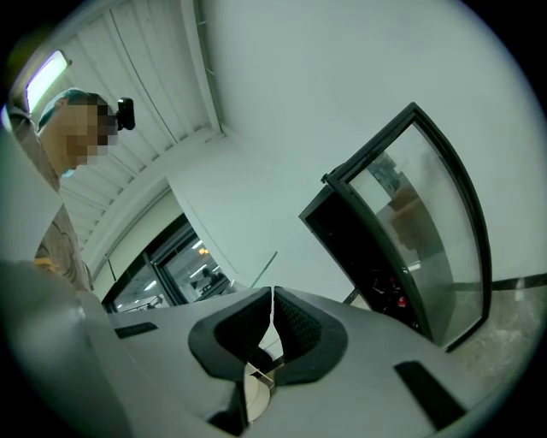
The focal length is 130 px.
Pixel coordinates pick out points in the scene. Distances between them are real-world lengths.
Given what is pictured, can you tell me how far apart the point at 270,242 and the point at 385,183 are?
3.496 ft

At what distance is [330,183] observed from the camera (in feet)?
1.020

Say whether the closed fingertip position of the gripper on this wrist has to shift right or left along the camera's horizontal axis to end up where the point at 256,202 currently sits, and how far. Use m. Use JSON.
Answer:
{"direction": "left", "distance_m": 0.165}

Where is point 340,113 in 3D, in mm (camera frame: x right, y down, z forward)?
(375, -601, 545)

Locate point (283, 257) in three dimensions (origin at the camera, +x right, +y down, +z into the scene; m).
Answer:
(0.098, 0.350, 1.209)

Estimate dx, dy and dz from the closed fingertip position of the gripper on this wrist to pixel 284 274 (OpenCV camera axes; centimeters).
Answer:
(11.2, 44.7, 106.4)

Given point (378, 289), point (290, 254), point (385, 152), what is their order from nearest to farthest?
1. point (385, 152)
2. point (378, 289)
3. point (290, 254)

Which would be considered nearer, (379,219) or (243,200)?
(379,219)

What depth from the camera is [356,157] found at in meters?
0.274

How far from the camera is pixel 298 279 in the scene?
1169 mm

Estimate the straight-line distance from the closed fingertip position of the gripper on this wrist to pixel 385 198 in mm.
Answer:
383

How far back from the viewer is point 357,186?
303 mm

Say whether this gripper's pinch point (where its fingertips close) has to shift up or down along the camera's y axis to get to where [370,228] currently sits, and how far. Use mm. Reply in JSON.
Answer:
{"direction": "up", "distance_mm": 34}

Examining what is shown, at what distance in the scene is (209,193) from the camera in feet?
4.385

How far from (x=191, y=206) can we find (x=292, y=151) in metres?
1.172

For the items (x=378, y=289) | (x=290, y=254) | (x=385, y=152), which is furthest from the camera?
(x=290, y=254)

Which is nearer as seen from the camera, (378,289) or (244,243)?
(378,289)

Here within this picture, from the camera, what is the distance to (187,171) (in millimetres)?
1381

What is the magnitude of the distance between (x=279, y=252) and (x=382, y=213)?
101.4 centimetres

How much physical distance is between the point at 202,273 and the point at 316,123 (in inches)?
71.93

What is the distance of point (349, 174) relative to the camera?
0.295 m

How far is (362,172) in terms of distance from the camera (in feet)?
0.971

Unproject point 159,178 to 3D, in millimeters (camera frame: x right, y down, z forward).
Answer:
(-1472, -558, 1308)

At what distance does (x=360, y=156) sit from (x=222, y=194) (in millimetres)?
1330

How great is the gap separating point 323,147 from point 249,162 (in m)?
0.975

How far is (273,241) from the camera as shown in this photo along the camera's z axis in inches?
49.08

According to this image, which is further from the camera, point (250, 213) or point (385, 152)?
point (250, 213)
